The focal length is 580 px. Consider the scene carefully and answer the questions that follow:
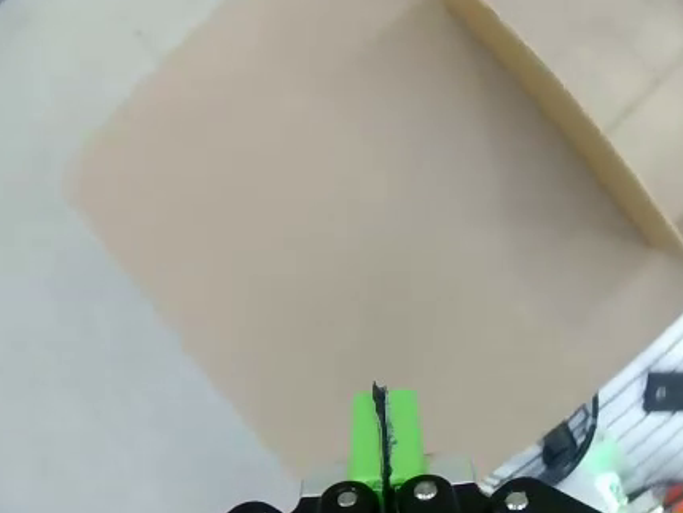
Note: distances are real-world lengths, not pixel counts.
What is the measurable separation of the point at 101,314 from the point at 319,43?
49.47 inches

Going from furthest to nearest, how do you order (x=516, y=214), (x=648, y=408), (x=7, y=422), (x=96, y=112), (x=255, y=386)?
(x=7, y=422), (x=96, y=112), (x=648, y=408), (x=255, y=386), (x=516, y=214)

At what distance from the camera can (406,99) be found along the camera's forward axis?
583 mm

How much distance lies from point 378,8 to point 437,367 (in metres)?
0.389

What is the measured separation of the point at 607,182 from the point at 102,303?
1.420m

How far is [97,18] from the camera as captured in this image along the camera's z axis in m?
1.506

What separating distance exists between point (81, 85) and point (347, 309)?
132.0 centimetres

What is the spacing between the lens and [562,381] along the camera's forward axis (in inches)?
23.28

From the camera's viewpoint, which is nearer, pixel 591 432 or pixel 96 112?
pixel 591 432

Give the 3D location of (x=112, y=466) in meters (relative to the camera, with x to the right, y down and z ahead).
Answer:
(-0.710, 0.652, 1.617)

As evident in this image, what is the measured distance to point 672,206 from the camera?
55.6 cm

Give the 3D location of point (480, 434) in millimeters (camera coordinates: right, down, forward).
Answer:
(154, 197, 609)

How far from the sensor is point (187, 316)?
0.641m

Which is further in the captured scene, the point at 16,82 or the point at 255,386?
the point at 16,82

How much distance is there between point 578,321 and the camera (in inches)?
22.94

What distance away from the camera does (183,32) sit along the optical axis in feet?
4.829

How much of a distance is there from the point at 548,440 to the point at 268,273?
17.18 inches

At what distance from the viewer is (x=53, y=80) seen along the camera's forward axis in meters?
1.543

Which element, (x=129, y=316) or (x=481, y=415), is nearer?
(x=481, y=415)

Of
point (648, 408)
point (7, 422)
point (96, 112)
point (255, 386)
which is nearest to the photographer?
point (255, 386)

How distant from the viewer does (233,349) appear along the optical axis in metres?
0.637

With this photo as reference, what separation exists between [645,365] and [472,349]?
314 millimetres

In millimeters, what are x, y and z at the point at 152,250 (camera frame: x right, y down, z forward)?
(-217, -6, 639)
